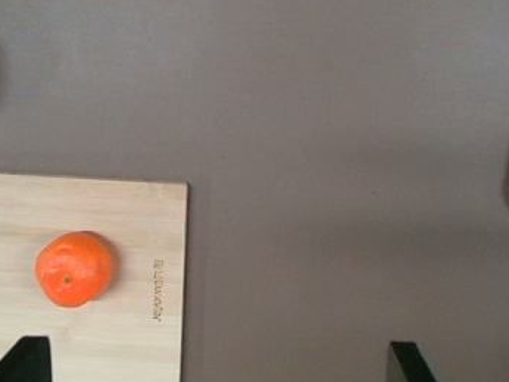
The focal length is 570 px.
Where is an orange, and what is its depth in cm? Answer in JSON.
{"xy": [72, 265], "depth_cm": 55.8}
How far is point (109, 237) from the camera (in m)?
0.611
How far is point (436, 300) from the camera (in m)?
0.633
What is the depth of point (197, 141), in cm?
60.9
